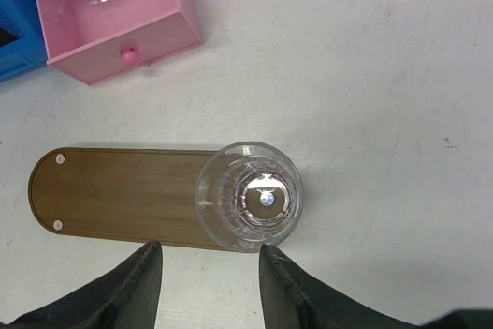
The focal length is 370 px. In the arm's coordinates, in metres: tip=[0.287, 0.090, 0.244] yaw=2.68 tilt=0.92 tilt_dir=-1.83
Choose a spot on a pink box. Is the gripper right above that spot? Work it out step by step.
Pink box: at (100, 41)
Going straight down, the gripper lands at: (269, 229)
Error right in the picture ≈ -0.159 m
Error up in the picture ≈ 0.182 m
Picture right, in the arm's axes = (cos(yaw), sin(yaw)) = (cos(2.68), sin(2.68)) = (-0.895, 0.445)
Picture up, in the arm's axes = (-sin(yaw), cos(yaw)) = (-0.445, -0.895)
Move = error right * picture right + error up * picture up = -0.159 * (-0.895, 0.445) + 0.182 * (-0.445, -0.895) = (0.061, -0.234) m
New position = tip + move = (0.287, 0.090) + (0.061, -0.234) = (0.348, -0.144) m
Distance to move = sqrt(0.061^2 + (-0.234)^2) = 0.242 m
Lined up (within 0.02 m)? 0.242 >= 0.02, so no
